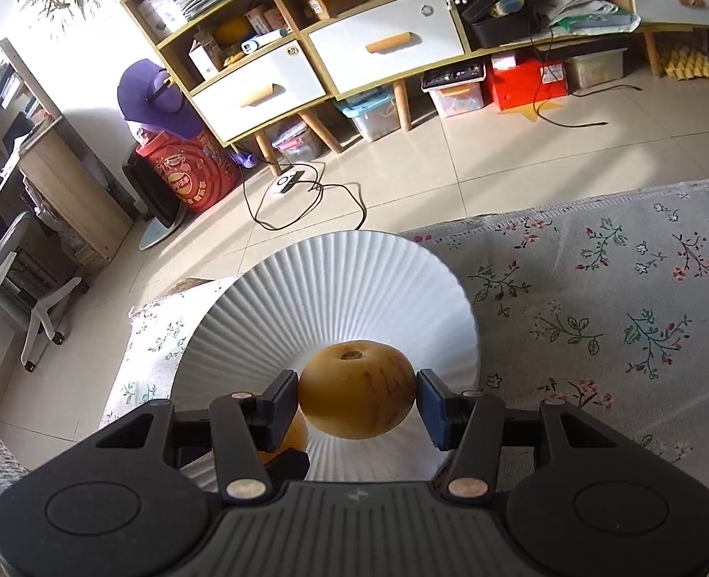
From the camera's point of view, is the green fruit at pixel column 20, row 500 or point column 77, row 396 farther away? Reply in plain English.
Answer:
I can't see the green fruit here.
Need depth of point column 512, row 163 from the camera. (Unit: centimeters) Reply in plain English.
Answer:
Relative to the camera, point column 512, row 163 sits at a depth of 75.6 centimetres.
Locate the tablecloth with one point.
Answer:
column 611, row 327
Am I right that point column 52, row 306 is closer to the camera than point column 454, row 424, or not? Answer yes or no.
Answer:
no
